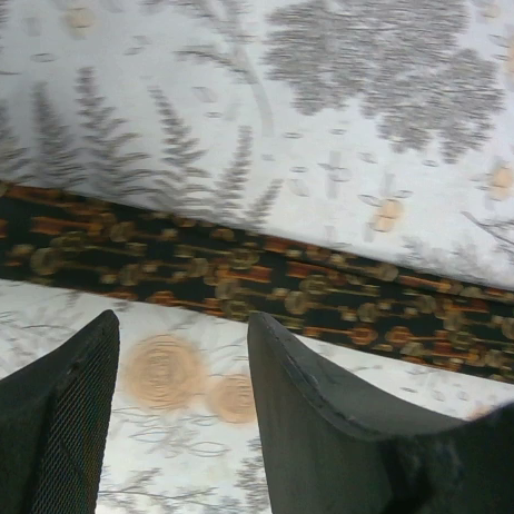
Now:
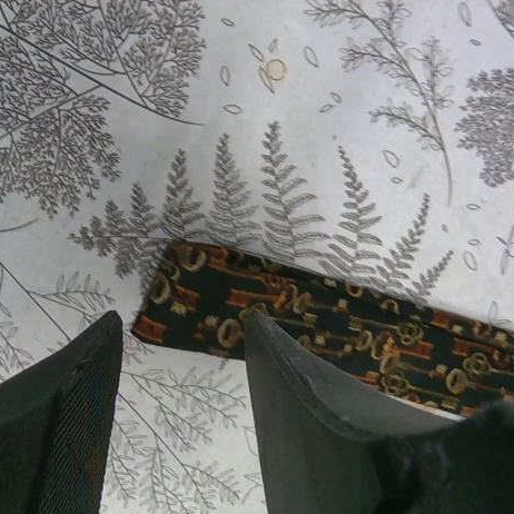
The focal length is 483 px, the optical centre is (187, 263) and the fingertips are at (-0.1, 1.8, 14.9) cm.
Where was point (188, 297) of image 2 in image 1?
out of view
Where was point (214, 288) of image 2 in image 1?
[19, 217]
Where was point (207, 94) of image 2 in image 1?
[18, 44]
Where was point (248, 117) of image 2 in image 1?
[60, 64]
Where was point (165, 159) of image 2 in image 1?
out of view
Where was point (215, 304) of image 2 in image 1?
[26, 233]
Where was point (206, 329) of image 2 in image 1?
[18, 257]
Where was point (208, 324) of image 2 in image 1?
[18, 251]
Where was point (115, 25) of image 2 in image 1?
out of view
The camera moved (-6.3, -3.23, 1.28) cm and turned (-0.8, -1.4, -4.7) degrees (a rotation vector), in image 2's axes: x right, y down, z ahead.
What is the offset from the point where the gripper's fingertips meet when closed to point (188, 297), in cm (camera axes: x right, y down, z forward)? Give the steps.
Same point in image 1: out of view, so can't triangulate
Estimated depth ≈ 16.3 cm
Right of the camera = (x − centre x) × depth ÷ focal length = (188 − 187) × 16.3 ÷ 483 = 0.0 cm
Down from the camera = (y − centre y) × depth ÷ focal length = (297 − 263) × 16.3 ÷ 483 = 1.1 cm
Offset = (right, down, depth) − fingertips = (0.0, 1.1, 16.3) − (-0.1, 1.8, 14.9) = (0.1, -0.7, 1.4) cm
Would the fingertips close on that exact spot? maybe
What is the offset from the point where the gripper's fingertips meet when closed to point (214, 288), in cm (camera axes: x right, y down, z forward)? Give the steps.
Same point in image 1: (19, 217)
Lens distortion: small
Without the rotation = (19, 217) rotated by (0.8, 1.4, 4.7) degrees = (36, 198)
Disparity in x = 36 − 214 = -178 px
Pixels from centre = 36 − 187 = -151 px
Depth = (focal length × move right − pixels from centre × move ahead) ÷ disparity = (483 × (-6.3) − (-151) × 1.28) ÷ (-178) = (-3042.9 − (-193.28)) ÷ (-178) = -2849.62 ÷ (-178) = 16.0 cm
Right of the camera = (x − centre x) × depth ÷ focal length = (214 − 187) × 16.0 ÷ 483 = 0.9 cm
Down from the camera = (y − centre y) × depth ÷ focal length = (288 − 263) × 16.0 ÷ 483 = 0.8 cm
Offset = (right, down, depth) − fingertips = (0.9, 0.8, 16.0) − (-0.1, 1.8, 14.9) = (1.0, -1.0, 1.1) cm
Would the fingertips close on that exact spot? maybe
